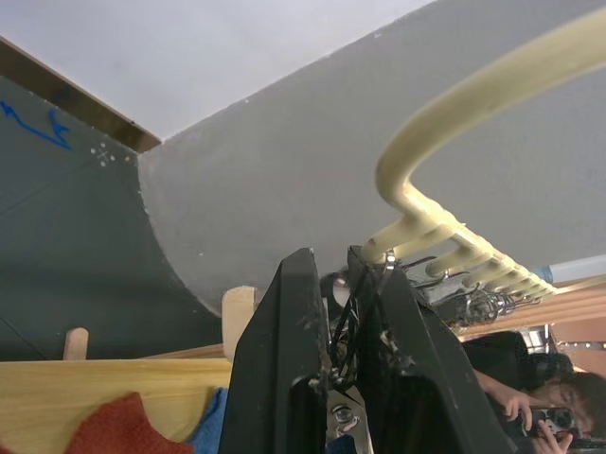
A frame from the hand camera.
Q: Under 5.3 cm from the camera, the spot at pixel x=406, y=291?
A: nope
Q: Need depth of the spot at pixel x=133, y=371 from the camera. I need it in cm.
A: 26.6 cm
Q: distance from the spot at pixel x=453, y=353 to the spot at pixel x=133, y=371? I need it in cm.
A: 26.5 cm
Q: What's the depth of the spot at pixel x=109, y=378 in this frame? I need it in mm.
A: 250 mm
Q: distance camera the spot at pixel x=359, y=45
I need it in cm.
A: 85.2 cm
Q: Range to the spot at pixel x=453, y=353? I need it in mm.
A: 63 mm
